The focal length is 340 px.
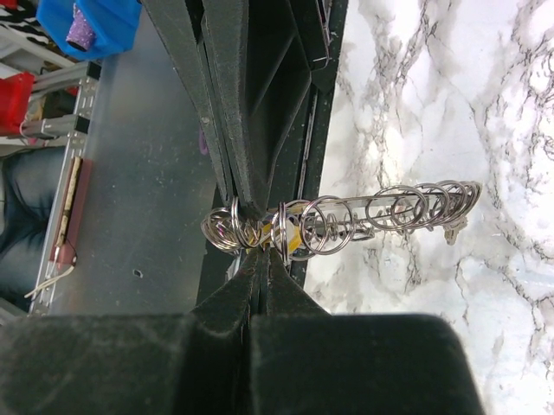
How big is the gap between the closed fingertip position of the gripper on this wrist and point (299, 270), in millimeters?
237

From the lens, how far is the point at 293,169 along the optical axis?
0.406 metres

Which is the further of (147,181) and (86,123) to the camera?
(86,123)

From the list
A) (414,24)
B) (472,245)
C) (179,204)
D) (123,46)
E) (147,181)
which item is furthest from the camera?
(123,46)

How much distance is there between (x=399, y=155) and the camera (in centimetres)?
33.9

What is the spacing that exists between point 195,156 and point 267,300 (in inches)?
17.36

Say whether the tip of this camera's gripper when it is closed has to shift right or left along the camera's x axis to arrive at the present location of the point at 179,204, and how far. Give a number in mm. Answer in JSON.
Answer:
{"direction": "left", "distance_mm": 141}

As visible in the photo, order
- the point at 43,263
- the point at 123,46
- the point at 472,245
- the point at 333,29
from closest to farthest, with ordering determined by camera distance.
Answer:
1. the point at 472,245
2. the point at 333,29
3. the point at 123,46
4. the point at 43,263

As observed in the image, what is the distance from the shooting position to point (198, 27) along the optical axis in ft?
0.373

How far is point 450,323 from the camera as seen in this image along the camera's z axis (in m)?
0.291

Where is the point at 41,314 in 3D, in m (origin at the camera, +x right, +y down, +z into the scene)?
(-0.470, 0.208, 0.665)

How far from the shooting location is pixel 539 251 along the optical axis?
0.266m

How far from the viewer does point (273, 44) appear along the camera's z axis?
138 millimetres

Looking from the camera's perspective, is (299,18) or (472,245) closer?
(299,18)

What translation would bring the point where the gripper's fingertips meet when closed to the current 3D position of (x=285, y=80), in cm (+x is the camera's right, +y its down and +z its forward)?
(0.9, -7.7, 0.3)

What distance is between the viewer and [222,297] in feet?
0.299

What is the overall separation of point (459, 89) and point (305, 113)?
0.166m

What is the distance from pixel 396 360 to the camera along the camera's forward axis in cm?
3.1

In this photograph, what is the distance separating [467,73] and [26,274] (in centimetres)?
97.7

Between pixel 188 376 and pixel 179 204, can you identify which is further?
pixel 179 204

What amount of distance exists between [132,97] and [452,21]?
0.524 m

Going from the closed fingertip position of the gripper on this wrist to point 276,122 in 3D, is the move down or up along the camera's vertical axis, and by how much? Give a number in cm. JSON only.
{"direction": "up", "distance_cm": 5.7}

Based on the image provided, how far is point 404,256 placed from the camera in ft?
1.053

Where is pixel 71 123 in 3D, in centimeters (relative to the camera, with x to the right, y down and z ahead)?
(-41.9, -17.4, 67.8)

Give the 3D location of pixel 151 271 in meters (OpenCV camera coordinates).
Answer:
(-0.193, 0.093, 0.511)

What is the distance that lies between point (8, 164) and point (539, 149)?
1097 millimetres

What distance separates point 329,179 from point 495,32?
0.206 m
